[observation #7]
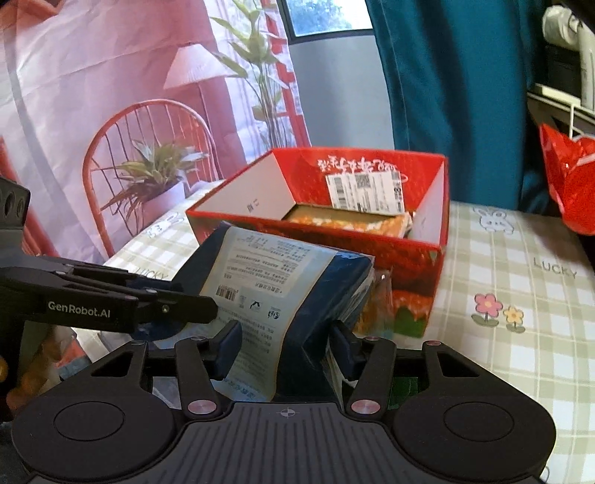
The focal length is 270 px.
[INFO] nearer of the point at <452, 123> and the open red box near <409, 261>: open red box near <409, 261>
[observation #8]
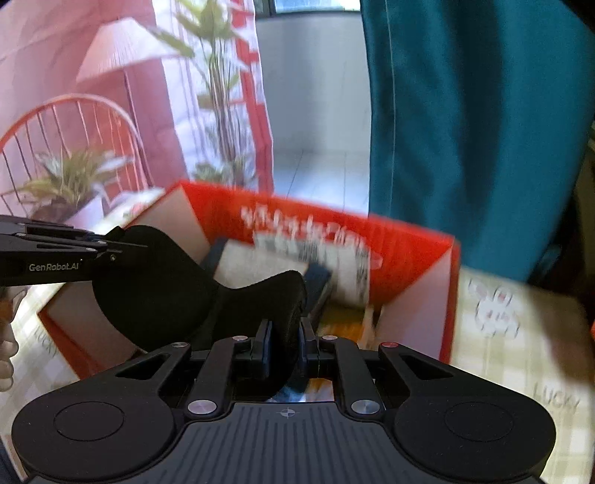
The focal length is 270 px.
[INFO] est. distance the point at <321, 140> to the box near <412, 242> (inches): 71.4
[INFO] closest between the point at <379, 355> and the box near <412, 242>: point at <379, 355>
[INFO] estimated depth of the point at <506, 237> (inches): 11.0
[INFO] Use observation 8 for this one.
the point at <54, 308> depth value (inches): 7.4
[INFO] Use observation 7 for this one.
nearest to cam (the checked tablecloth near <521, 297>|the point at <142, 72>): checked tablecloth near <521, 297>
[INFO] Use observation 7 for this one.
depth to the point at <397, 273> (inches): 9.2
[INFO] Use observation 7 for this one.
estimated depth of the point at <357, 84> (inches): 64.4
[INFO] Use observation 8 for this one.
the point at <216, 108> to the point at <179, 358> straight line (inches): 31.5
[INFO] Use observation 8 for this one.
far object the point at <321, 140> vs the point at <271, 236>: point at <321, 140>
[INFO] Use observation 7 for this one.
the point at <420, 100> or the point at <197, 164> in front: point at <420, 100>
